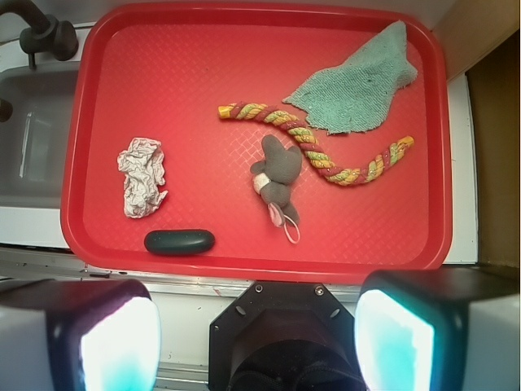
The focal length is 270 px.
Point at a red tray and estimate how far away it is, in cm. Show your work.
Pixel: (260, 270)
Opposite edges: (70, 132), (448, 150)
Size in the image = √((448 - 70)² + (150 - 132)²) = 378 px
Real size ≈ 41.0 cm
Depth = focal length · real size / size in the image = 270 · 41.0 / 378 = 29.3 cm
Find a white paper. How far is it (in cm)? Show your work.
Pixel: (142, 178)
Opposite edges: (138, 138), (147, 215)
Size in the image = √((147 - 138)² + (215 - 138)²) = 78 px
Real size ≈ 7.7 cm
Depth = focal length · real size / size in the image = 270 · 7.7 / 78 = 26.7 cm
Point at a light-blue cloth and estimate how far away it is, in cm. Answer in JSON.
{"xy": [358, 85], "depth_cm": 28.6}
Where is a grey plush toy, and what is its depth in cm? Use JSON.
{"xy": [277, 174], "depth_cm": 25.5}
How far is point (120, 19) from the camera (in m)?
0.302
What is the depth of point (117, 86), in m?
0.302
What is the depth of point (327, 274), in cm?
26.6
